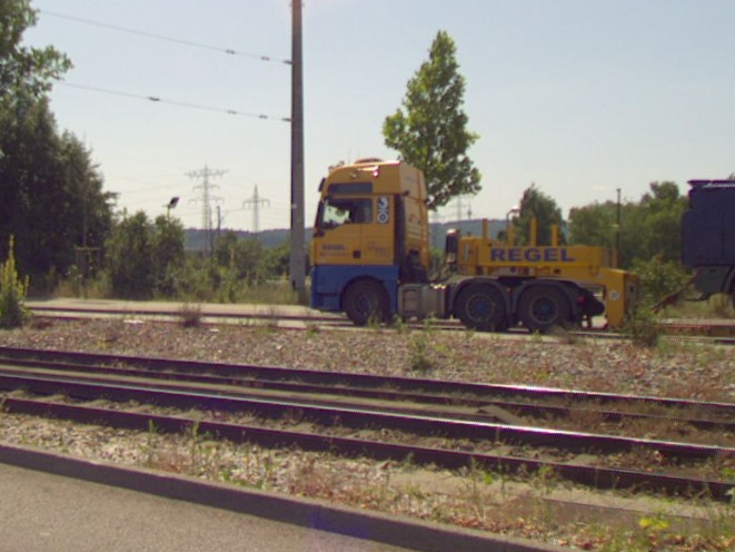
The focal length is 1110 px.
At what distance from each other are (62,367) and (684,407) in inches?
296

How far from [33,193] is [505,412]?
33.2 meters

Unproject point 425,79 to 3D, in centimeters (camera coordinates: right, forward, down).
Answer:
(169, 3429, -581)

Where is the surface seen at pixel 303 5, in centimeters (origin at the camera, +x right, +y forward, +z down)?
(-210, 3535, -842)

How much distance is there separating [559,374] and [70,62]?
35313 mm

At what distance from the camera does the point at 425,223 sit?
2554 cm

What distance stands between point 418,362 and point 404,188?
1073 centimetres

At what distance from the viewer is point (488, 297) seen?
25.3m

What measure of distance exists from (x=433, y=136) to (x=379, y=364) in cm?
1931

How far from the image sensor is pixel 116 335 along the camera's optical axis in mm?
18467

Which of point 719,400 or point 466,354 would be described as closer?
point 719,400

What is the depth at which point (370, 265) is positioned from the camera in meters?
25.8

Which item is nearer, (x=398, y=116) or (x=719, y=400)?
(x=719, y=400)

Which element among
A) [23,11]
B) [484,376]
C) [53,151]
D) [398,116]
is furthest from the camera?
[23,11]

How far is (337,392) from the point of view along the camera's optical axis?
12184 millimetres

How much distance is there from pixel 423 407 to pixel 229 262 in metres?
25.4

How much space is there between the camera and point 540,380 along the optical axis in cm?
1420

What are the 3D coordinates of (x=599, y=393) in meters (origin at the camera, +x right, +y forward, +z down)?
(2.41, 12.41, 1.20)

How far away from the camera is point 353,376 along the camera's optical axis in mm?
13897

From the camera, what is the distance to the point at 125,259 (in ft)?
123

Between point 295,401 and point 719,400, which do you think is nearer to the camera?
point 295,401

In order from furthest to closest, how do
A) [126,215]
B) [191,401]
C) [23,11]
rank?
[23,11], [126,215], [191,401]

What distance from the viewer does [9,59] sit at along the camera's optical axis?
4482cm
